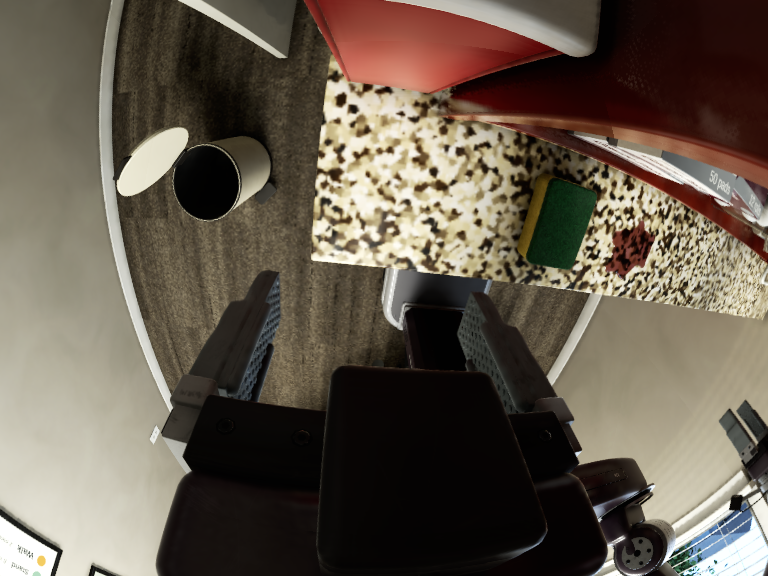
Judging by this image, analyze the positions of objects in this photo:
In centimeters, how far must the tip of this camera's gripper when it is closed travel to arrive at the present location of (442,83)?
15.6

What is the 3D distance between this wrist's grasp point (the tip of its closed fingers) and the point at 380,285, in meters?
1.26

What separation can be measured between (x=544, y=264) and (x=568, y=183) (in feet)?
0.30

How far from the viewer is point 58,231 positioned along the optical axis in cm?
74.9

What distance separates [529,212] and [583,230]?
6.5 cm

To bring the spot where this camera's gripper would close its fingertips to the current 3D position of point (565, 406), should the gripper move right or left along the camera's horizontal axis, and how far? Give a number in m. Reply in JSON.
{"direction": "right", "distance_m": 0.066}

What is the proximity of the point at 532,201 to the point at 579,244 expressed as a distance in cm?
7.2

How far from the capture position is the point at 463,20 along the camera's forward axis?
0.06 metres

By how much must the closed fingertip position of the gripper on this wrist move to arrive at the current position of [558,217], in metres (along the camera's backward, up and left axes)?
(-0.124, 0.081, -0.183)

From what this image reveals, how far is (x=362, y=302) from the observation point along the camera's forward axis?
1.46 metres

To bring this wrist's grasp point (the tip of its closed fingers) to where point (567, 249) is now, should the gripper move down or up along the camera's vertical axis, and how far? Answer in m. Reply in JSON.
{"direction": "up", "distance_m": 0.050}

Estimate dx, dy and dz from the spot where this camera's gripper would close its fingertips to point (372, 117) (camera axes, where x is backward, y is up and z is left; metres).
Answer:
(-0.101, 0.165, 0.006)

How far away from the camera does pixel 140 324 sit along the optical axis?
1420mm

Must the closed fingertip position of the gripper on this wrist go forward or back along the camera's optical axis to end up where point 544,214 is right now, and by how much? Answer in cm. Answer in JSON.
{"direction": "forward", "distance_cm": 12.2}

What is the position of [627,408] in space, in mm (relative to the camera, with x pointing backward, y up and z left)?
(-1109, -575, -1162)

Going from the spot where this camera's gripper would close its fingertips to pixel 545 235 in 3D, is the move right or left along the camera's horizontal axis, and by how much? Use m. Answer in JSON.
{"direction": "right", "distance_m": 0.171}

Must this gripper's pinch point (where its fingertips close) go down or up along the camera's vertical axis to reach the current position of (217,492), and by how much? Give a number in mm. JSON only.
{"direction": "down", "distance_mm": 30}

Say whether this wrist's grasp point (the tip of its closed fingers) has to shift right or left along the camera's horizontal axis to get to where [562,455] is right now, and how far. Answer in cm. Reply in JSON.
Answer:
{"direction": "right", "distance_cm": 5.0}

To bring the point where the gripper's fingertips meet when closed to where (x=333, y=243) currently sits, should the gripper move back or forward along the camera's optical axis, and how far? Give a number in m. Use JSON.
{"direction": "forward", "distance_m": 0.163}

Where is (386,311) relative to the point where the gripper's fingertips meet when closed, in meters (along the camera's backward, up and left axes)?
(-1.036, -0.081, -0.014)
